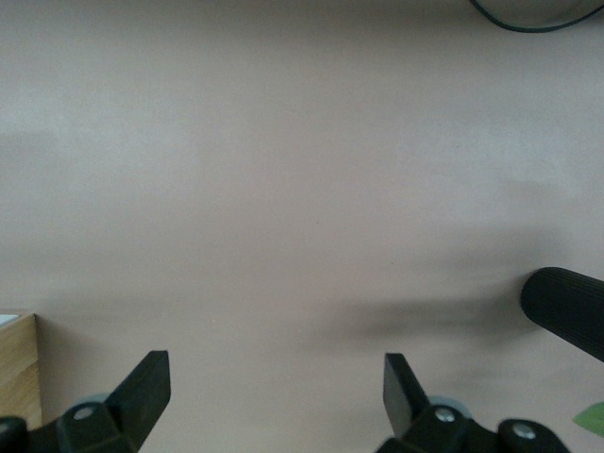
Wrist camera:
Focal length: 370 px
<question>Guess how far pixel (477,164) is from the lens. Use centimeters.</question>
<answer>55 centimeters</answer>
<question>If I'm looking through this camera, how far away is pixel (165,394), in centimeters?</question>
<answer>15 centimeters</answer>
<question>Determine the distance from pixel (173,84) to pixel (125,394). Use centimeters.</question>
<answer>50 centimeters</answer>
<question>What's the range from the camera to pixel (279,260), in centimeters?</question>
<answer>56 centimeters</answer>
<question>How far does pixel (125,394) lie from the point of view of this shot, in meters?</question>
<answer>0.12 meters</answer>
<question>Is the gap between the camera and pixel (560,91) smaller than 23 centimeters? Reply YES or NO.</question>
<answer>NO</answer>
